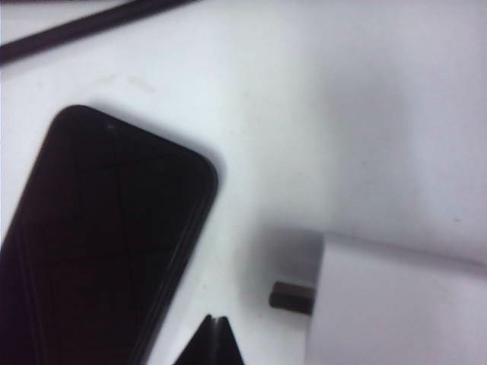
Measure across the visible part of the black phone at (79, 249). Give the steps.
Actual size: about 8.5 cm
Edges: (12, 222), (176, 289)
Size in pixels = sqrt((176 - 12)^2 + (289 - 222)^2) = 177 px
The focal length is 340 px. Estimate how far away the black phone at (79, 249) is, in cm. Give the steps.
Distance = focal length * actual size / size in pixels = 340 * 8.5 / 177 = 16.3 cm
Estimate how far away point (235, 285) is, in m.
0.154
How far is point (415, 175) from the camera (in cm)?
14.1
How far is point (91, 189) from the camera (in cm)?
15.6
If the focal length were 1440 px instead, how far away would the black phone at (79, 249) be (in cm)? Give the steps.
Distance = focal length * actual size / size in pixels = 1440 * 8.5 / 177 = 69.2 cm
